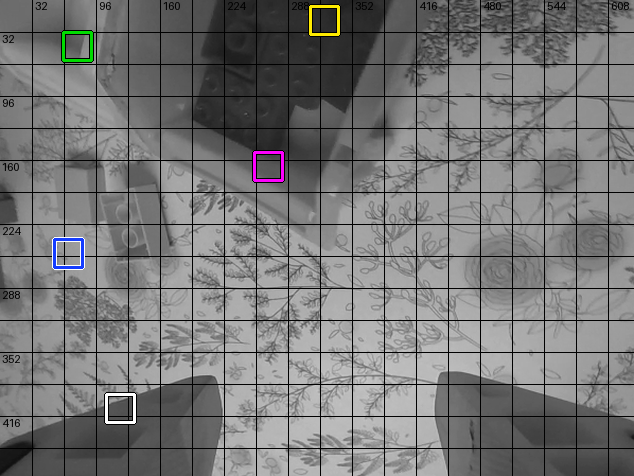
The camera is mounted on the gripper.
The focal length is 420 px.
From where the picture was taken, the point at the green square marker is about 0.261 meters away.
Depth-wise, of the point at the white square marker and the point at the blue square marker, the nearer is the point at the white square marker.
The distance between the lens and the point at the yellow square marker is 0.175 meters.
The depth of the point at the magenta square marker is 0.217 meters.
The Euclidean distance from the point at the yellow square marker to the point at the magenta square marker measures 0.075 meters.
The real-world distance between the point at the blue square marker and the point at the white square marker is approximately 0.301 meters.
